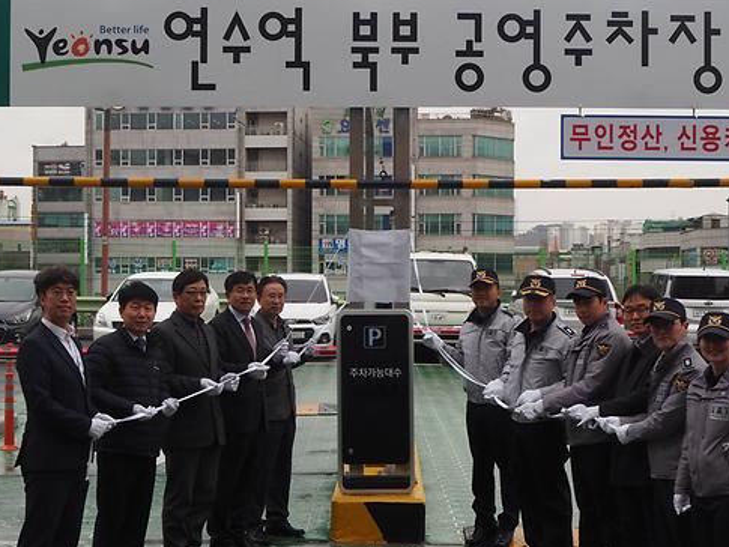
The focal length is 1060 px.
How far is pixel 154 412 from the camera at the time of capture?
5633 millimetres

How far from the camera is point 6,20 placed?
7.55 metres

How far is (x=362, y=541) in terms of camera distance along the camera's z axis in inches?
279

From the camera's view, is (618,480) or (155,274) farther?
(155,274)

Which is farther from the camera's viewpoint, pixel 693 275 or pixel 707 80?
pixel 693 275

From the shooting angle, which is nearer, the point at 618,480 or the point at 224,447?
the point at 618,480

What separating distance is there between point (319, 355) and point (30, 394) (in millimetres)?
14852

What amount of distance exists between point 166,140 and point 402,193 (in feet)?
238

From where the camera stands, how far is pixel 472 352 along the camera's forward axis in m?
6.89

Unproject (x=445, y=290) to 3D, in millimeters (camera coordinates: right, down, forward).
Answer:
(1441, 308, 18796)

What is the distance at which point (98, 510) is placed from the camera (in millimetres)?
5672

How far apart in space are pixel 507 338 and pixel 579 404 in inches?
42.4

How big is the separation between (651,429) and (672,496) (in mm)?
349

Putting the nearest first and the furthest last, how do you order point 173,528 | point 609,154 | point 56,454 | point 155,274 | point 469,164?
point 56,454
point 173,528
point 609,154
point 155,274
point 469,164

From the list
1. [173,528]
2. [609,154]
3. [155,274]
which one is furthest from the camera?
[155,274]

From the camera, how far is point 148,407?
5.73 meters

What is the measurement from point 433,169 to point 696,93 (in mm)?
68777

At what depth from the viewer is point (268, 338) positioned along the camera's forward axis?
23.6ft

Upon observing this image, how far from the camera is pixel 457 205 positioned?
7594cm

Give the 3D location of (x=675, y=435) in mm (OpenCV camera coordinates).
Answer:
(1550, 805, 5275)

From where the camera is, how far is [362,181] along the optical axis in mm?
7402

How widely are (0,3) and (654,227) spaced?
25.0m

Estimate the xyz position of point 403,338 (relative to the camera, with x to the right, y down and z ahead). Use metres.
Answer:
(0.26, 0.44, 7.17)
